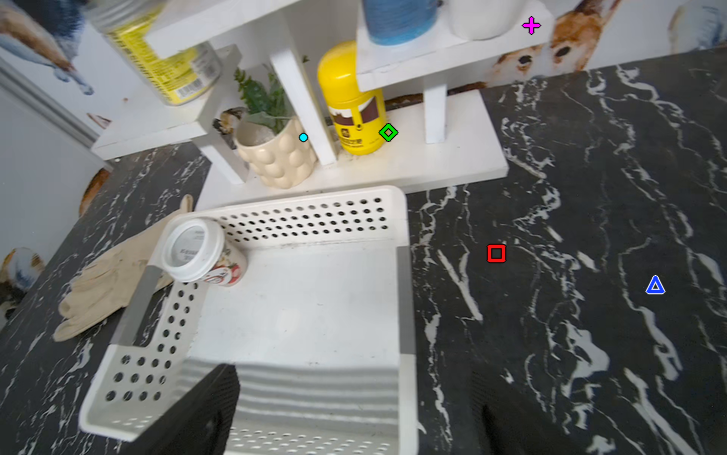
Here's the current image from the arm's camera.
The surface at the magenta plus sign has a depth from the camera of 7.4 inches.
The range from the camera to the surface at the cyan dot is 14.0 inches.
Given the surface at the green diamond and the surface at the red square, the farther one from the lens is the surface at the green diamond.
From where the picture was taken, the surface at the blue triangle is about 9.0 inches away.
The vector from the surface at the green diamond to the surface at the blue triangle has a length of 12.8 inches.
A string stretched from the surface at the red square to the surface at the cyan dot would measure 11.0 inches.
